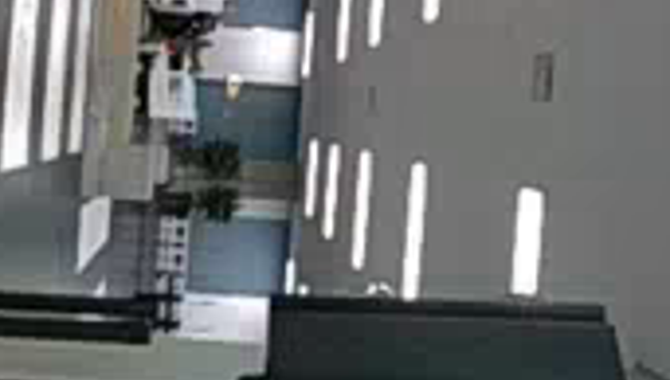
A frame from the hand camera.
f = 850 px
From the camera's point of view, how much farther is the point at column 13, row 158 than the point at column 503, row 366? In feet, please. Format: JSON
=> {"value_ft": 7}
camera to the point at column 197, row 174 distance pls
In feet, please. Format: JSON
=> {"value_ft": 31}
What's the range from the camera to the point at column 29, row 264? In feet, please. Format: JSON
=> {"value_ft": 14}
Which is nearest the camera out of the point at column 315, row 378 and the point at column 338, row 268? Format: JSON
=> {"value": "point at column 315, row 378"}
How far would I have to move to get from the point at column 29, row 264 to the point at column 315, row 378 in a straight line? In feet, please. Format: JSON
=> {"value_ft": 10}
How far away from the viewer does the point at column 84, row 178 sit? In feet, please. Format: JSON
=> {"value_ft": 18}
